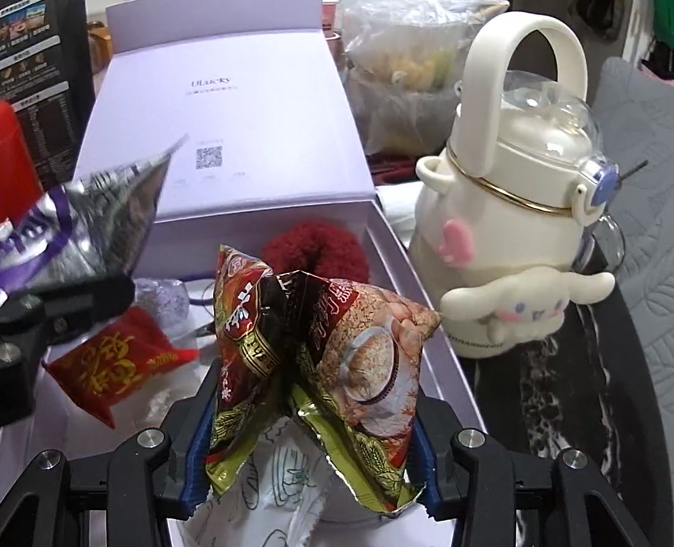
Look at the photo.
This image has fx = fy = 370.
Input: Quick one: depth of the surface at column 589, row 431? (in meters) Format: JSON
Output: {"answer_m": 0.185}
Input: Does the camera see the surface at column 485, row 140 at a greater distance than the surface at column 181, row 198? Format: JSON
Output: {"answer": false}
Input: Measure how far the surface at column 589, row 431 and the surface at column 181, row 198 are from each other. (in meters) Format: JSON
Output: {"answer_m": 0.315}
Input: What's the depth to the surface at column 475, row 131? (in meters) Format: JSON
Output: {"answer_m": 0.134}
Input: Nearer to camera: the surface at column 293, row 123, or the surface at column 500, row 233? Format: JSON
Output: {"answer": "surface at column 500, row 233"}
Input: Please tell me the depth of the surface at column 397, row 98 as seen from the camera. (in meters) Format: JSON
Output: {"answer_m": 0.349}
